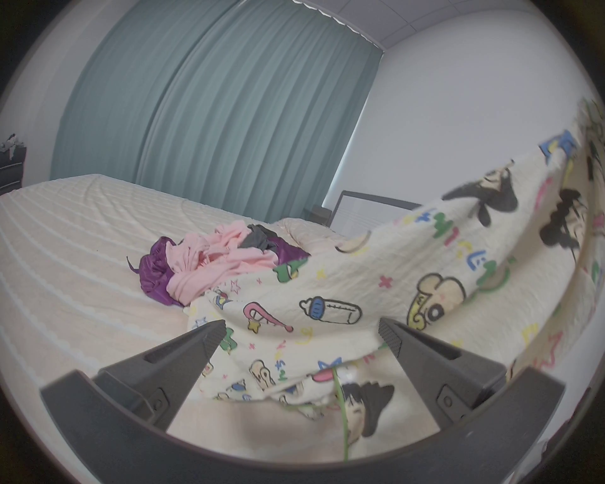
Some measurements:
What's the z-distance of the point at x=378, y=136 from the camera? 43.4 in
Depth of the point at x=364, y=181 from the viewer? 45.4 in
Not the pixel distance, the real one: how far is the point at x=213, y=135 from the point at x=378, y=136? 53.4 in
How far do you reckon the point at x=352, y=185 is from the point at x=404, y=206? 22.9 in
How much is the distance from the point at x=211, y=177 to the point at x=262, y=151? 19.4 in
